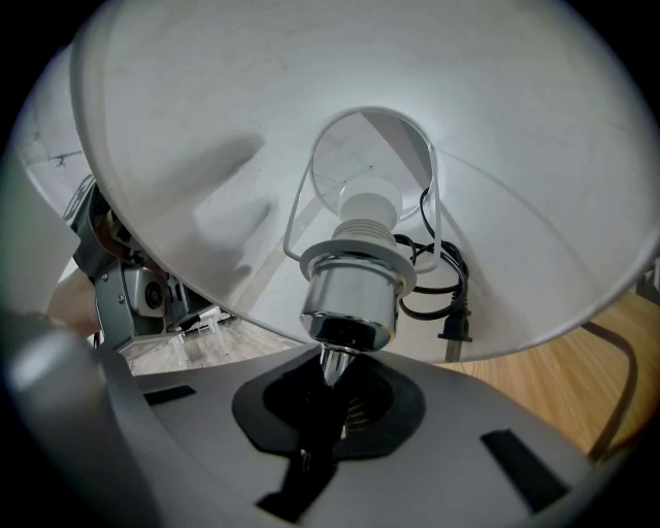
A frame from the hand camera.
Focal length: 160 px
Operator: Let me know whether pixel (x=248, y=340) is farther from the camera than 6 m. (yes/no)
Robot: No.
